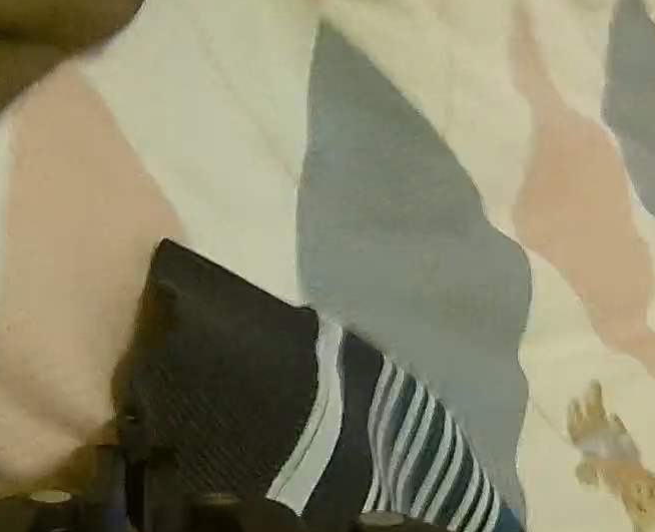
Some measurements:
The point at (184, 524) and the point at (270, 161) differ in depth, and the closer of them is the point at (184, 524).
The distance between the lens and the point at (586, 194) is 15 inches.
A string stretched from the point at (194, 178) to the point at (586, 194) would measure 10 inches.
The straight-line distance between the point at (93, 362) and the point at (270, 161) is 4 inches.
Between the point at (184, 524) and the point at (615, 77), the distance is 17 inches.
Out of the point at (489, 273) and the point at (194, 178), closest to the camera is the point at (194, 178).
Measured from the camera, the point at (615, 77) sits behind the point at (93, 362) by 11 inches.
